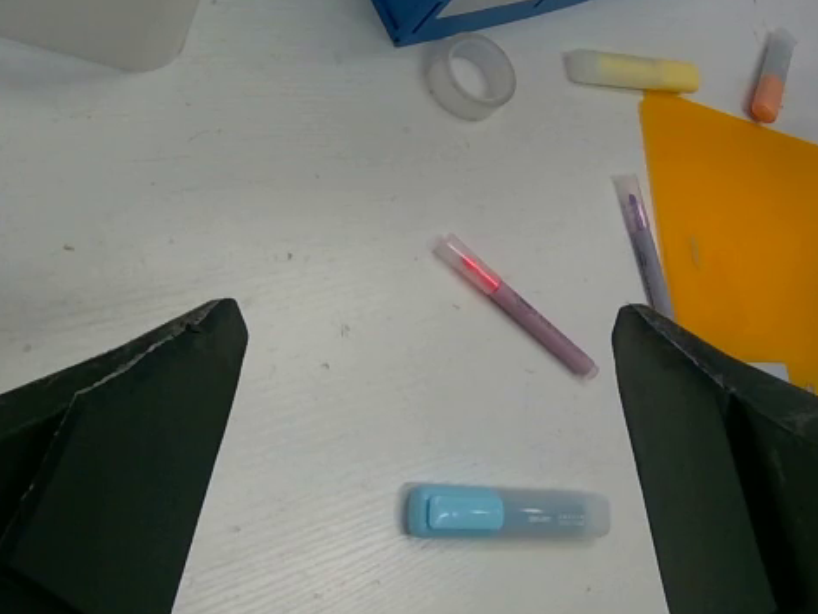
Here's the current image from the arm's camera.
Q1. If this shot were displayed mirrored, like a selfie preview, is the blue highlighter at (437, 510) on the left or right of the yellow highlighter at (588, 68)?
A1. right

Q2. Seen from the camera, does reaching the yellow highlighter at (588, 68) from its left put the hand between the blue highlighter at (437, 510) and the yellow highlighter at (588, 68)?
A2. yes

